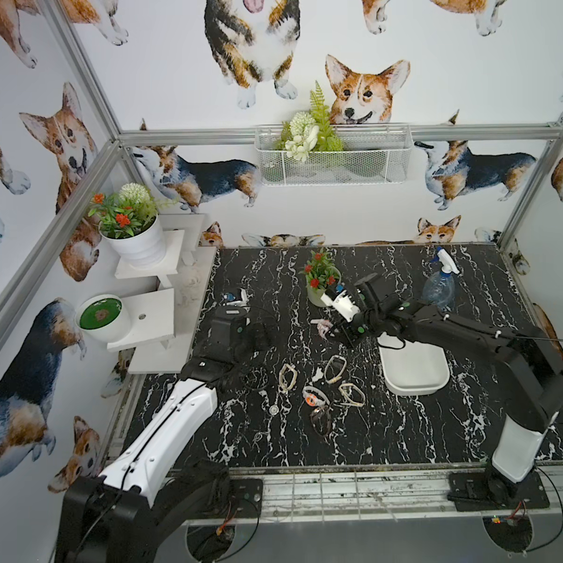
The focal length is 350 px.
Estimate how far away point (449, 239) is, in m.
1.287
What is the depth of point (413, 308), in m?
0.688
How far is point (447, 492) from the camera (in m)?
0.775
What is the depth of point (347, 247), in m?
1.247
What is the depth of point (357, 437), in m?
0.837
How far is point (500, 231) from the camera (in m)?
1.261
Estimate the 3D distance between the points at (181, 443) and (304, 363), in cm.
48.7
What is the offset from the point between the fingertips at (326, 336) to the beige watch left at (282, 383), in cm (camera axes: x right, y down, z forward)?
-11.6, 12.9, 3.5
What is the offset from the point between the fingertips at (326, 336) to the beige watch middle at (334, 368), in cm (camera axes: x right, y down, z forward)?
2.2, 9.9, 6.8
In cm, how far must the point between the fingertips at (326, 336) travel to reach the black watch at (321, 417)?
20.0
